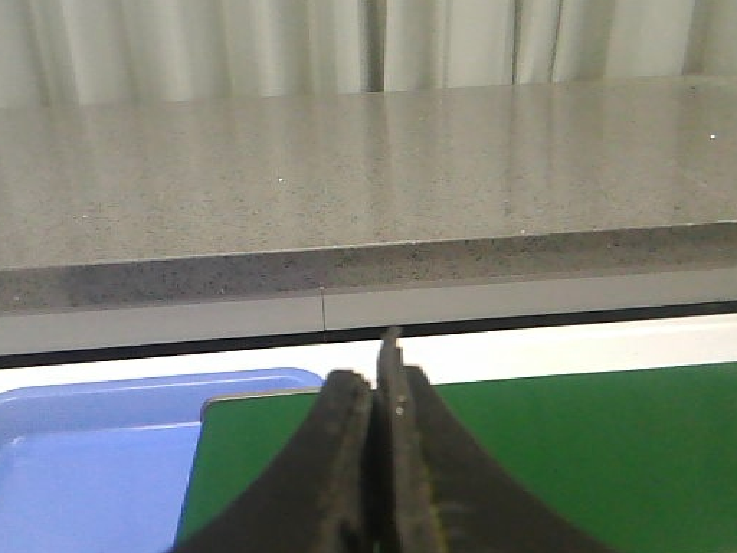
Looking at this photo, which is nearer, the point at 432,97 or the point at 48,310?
the point at 48,310

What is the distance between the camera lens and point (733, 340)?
0.607 meters

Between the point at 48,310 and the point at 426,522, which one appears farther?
the point at 48,310

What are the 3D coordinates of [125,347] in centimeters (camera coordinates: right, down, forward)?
(-21.6, 6.3, 63.7)

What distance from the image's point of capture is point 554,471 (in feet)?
1.265

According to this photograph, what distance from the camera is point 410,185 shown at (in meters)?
0.736

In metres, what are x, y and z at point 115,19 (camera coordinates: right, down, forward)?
(-0.405, -0.412, 1.129)

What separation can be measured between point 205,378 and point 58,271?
161mm

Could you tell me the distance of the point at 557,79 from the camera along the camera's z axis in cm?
119.3

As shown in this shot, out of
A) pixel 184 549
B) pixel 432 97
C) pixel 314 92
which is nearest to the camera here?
pixel 184 549

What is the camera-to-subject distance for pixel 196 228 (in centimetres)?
65.0

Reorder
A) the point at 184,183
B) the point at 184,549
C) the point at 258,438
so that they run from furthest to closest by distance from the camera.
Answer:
the point at 184,183, the point at 258,438, the point at 184,549

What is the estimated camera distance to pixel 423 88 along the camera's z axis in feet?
3.938

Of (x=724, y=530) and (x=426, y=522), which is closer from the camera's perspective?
(x=426, y=522)

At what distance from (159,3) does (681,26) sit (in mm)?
857

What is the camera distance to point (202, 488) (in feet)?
1.279

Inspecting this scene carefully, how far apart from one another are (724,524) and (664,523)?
0.028m

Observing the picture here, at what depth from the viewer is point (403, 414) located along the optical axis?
9.9cm

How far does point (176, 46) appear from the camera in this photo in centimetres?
112.8

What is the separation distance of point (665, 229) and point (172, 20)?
84.1 cm

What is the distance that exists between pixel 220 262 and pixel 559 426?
31.4 centimetres

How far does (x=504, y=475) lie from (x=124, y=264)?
55.6 centimetres

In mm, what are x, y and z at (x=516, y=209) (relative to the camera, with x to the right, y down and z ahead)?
(137, -62, 652)
